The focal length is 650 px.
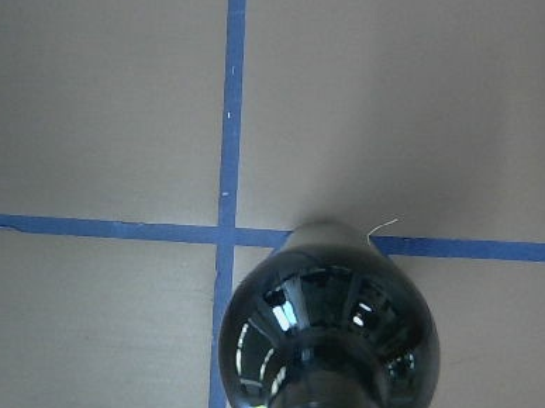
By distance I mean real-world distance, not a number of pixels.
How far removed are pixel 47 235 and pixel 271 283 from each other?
212mm

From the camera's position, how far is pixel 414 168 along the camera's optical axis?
353mm

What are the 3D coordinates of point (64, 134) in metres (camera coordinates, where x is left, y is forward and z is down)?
(0.119, 0.369, -0.040)

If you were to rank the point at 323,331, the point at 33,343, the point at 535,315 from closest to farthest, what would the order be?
the point at 323,331
the point at 535,315
the point at 33,343

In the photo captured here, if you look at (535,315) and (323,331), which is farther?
(535,315)

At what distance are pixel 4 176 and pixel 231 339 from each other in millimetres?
227

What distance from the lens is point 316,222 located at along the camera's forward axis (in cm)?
35.9

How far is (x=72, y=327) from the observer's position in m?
0.374

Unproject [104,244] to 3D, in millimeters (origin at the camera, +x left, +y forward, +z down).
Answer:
(96, 370, 23)

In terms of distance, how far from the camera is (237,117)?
1.182 feet

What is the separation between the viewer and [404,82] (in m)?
0.352

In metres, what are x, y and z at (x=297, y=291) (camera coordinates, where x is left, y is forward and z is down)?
(-0.008, 0.200, 0.027)

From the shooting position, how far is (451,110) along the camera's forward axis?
350mm

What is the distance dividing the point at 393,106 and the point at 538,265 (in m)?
0.114

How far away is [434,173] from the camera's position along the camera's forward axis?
13.89 inches

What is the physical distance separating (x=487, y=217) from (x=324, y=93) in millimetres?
109

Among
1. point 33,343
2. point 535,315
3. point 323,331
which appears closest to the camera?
point 323,331

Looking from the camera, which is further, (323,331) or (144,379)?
(144,379)

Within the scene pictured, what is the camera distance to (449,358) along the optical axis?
0.356 meters

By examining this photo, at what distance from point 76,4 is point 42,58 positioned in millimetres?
36

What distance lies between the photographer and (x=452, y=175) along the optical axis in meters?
0.352

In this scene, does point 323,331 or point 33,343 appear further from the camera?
point 33,343

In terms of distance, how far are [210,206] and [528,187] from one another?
0.558 ft
